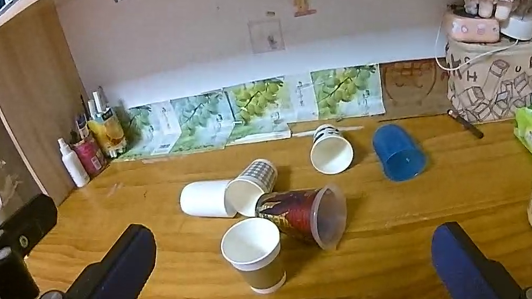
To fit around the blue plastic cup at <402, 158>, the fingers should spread 6 centimeters.
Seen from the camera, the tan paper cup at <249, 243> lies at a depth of 38 centimeters.
